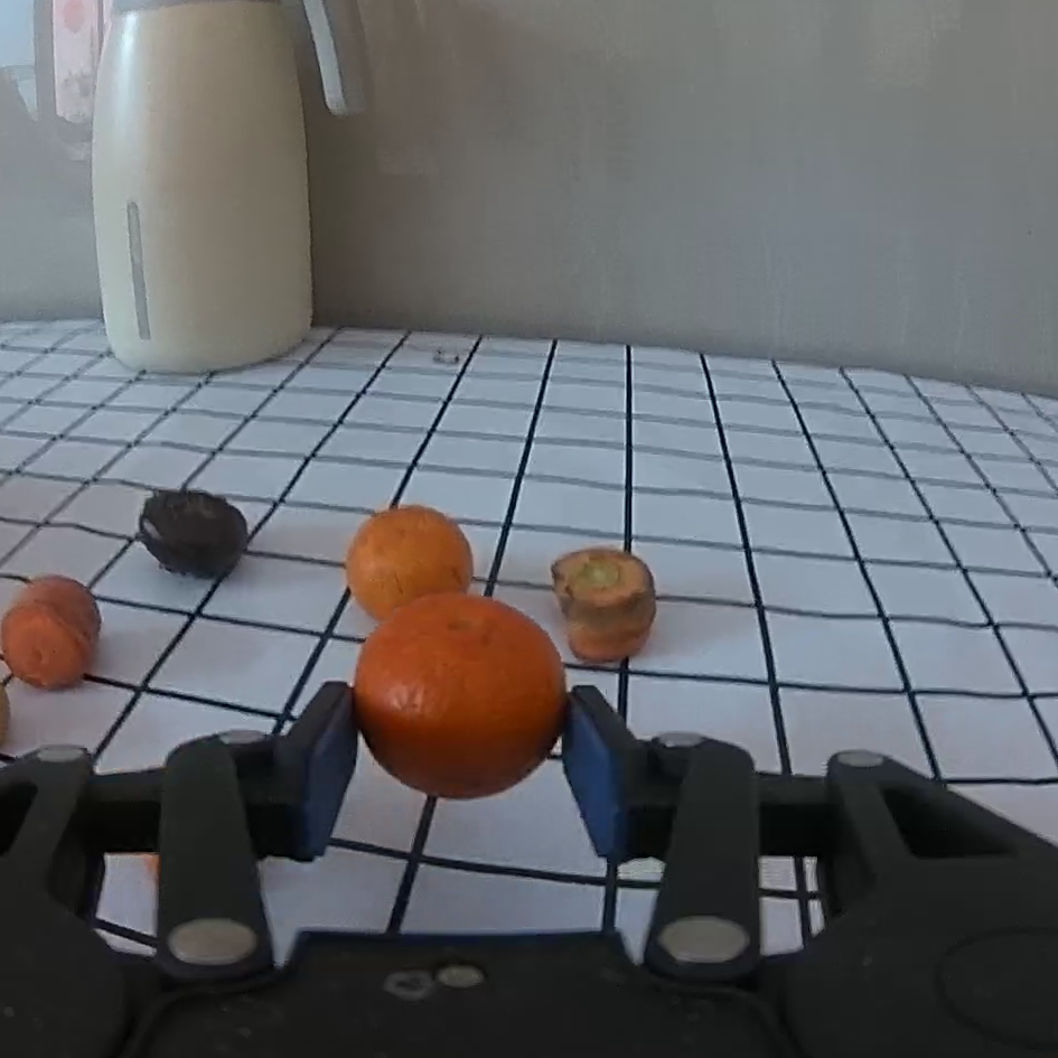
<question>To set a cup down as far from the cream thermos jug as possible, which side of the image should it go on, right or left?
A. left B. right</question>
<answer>B</answer>
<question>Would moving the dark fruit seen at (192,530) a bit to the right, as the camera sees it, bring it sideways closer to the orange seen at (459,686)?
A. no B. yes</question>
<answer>B</answer>
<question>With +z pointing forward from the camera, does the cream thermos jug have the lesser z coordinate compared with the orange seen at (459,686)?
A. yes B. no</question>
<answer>B</answer>
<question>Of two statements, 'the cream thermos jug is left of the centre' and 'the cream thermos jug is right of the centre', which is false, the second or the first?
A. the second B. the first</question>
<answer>A</answer>
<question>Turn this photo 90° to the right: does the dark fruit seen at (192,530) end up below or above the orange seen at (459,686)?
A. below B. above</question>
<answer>B</answer>
